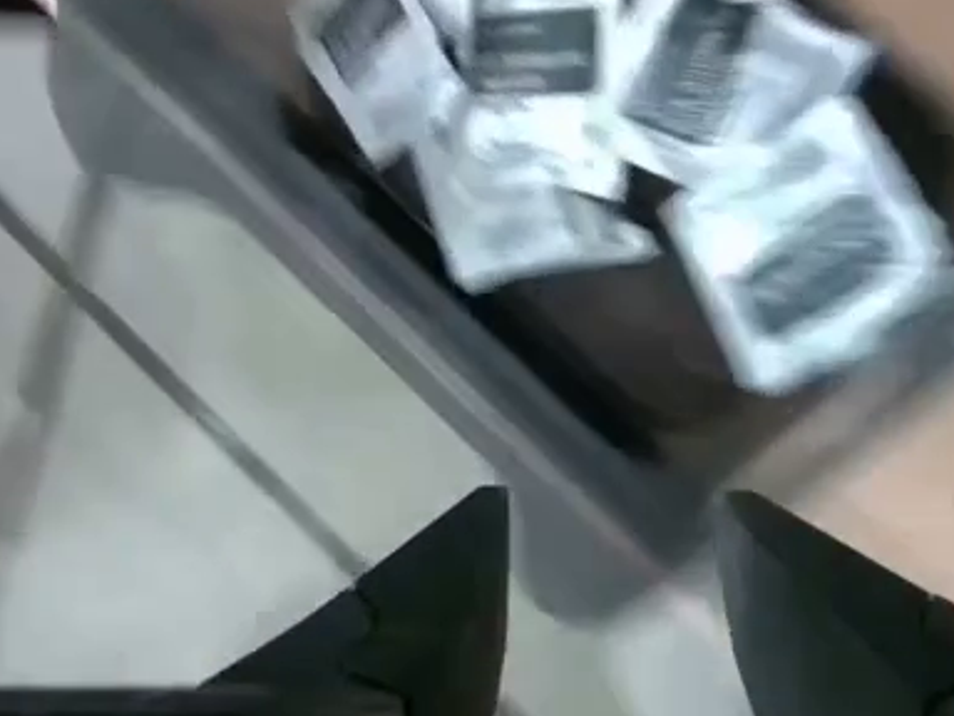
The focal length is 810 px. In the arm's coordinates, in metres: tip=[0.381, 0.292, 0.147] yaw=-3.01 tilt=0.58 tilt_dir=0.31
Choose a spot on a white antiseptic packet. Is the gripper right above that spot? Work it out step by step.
White antiseptic packet: at (811, 242)
Spot straight below the gripper: (863, 290)
Gap right in the image ≈ -0.014 m
Gap up in the image ≈ 0.011 m
Image right, in the arm's axes = (cos(yaw), sin(yaw)) = (cos(-3.01), sin(-3.01)) = (-0.991, -0.131)
Image up, in the arm's axes = (-sin(yaw), cos(yaw)) = (0.131, -0.991)
Move = gap right × image right + gap up × image up = -0.014 × (-0.991, -0.131) + 0.011 × (0.131, -0.991) = (0.015, -0.009) m
Target = tip + move = (0.381, 0.292) + (0.015, -0.009) = (0.396, 0.283) m
Distance to move = √(0.015² + (-0.009)²) = 0.017 m
Lined up (within 0.02 m)? 0.017 < 0.02, so yes
